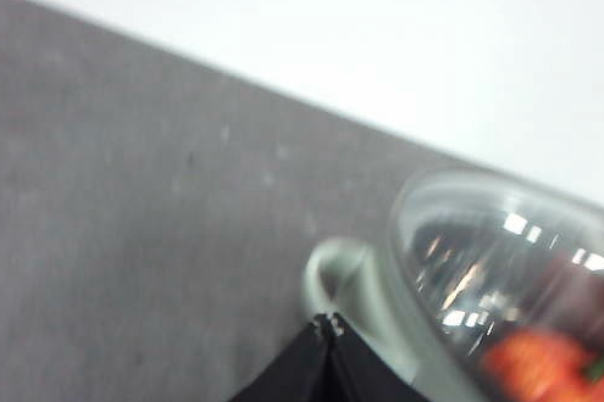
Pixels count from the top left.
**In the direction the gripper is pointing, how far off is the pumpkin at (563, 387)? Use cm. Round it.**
12 centimetres

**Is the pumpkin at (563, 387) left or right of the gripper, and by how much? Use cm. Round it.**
right: 12 centimetres

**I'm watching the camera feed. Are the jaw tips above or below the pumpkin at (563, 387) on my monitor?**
above

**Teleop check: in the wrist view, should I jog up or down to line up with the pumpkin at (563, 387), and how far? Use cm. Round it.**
down: 11 centimetres

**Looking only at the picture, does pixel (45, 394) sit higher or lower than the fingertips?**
lower

